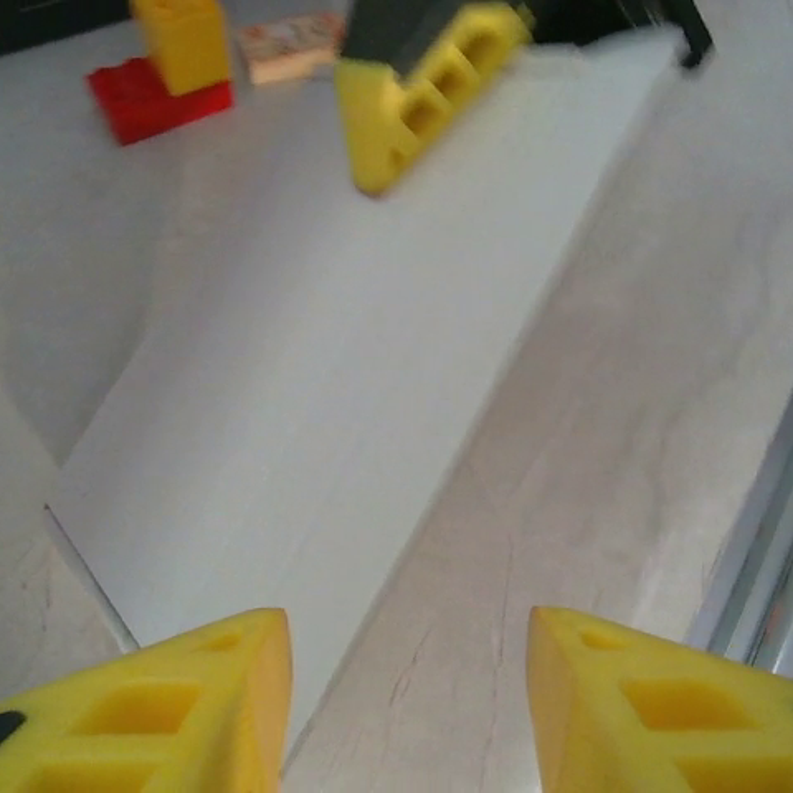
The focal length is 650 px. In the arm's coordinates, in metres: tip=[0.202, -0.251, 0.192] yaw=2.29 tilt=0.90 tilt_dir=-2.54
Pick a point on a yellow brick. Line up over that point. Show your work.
Yellow brick: at (187, 40)
Where the gripper would land: (341, 680)
Offset right in the image ≈ -0.084 m
Offset up in the image ≈ 0.272 m
Image right, in the arm's axes = (cos(yaw), sin(yaw)) = (cos(2.29), sin(2.29)) = (-0.659, 0.752)
Image up, in the arm's axes = (-sin(yaw), cos(yaw)) = (-0.752, -0.659)
Move = offset right × image right + offset up × image up = -0.084 × (-0.659, 0.752) + 0.272 × (-0.752, -0.659) = (-0.149, -0.242) m
Goal = tip + move = (0.202, -0.251) + (-0.149, -0.242) = (0.053, -0.493) m
Distance to move = √((-0.149)² + (-0.242)²) = 0.284 m
Lined up before moving (within 0.02 m)? 0.284 ≥ 0.02, so no
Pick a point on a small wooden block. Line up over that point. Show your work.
Small wooden block: at (289, 48)
Where the gripper would land: (341, 680)
Offset right in the image ≈ -0.039 m
Offset up in the image ≈ 0.315 m
Image right, in the arm's axes = (cos(yaw), sin(yaw)) = (cos(2.29), sin(2.29)) = (-0.659, 0.752)
Image up, in the arm's axes = (-sin(yaw), cos(yaw)) = (-0.752, -0.659)
Move = offset right × image right + offset up × image up = -0.039 × (-0.659, 0.752) + 0.315 × (-0.752, -0.659) = (-0.211, -0.237) m
Goal = tip + move = (0.202, -0.251) + (-0.211, -0.237) = (-0.009, -0.488) m
Distance to move = √((-0.211)² + (-0.237)²) = 0.317 m
Lined up before moving (within 0.02 m)? 0.317 ≥ 0.02, so no
